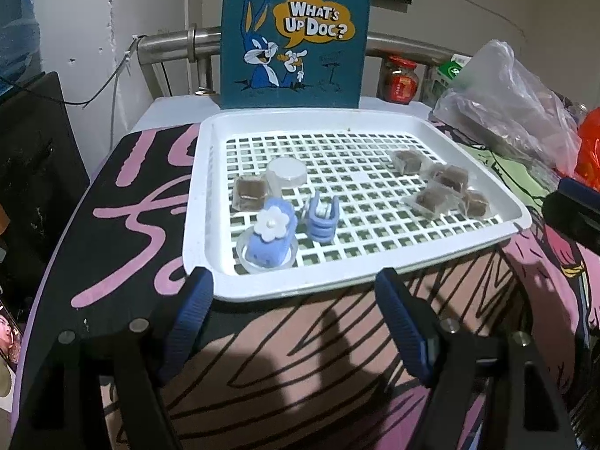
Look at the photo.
Toward the white round lid @ (287,173), the teal cartoon tote bag @ (298,31) must move in the image in this vertical direction: down.
The vertical direction in the picture that takes the steel rail @ (178,47) to the white slotted tray @ (466,240) is down.
depth from camera, the white round lid @ (287,173) vs the steel rail @ (178,47): closer
The horizontal direction the blue flower clip @ (271,240) must move in the image to reach the red-lidded jar @ (400,78) is right.
To place the teal cartoon tote bag @ (298,31) at the red-lidded jar @ (400,78), the robot would have to move it horizontally to the right in the image.
compared to the steel rail @ (178,47), the teal cartoon tote bag @ (298,31) is more to the right in this shot.
the red-lidded jar @ (400,78) is the destination; in depth from the camera, the blue flower clip @ (271,240) goes farther
